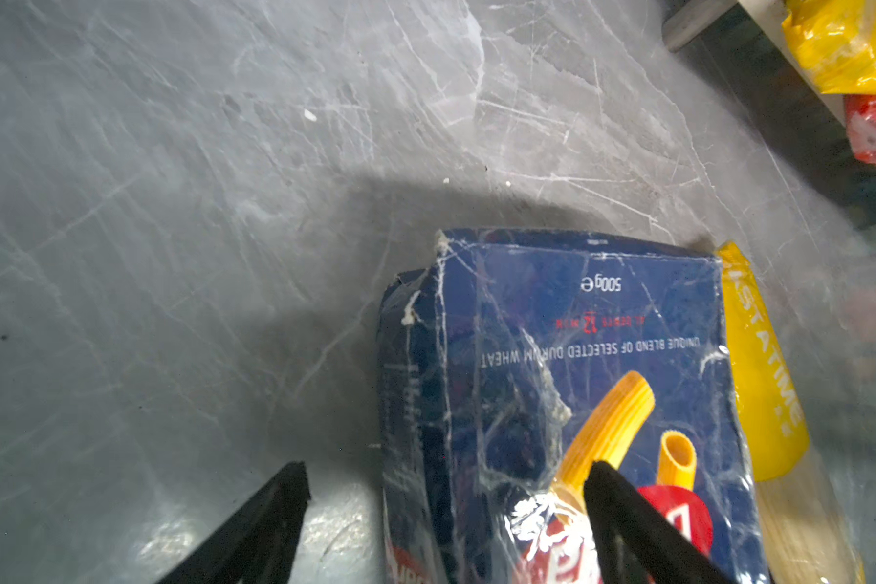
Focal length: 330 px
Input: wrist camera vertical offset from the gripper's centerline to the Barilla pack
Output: 2.2 centimeters up
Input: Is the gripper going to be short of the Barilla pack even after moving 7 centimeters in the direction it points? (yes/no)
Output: No
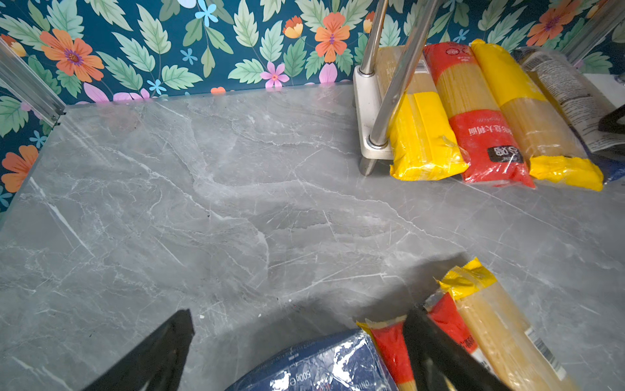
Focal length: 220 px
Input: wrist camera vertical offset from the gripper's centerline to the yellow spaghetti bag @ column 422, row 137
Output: 2.6 centimeters up
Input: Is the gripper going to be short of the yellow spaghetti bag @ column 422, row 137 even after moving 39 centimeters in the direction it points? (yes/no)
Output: No
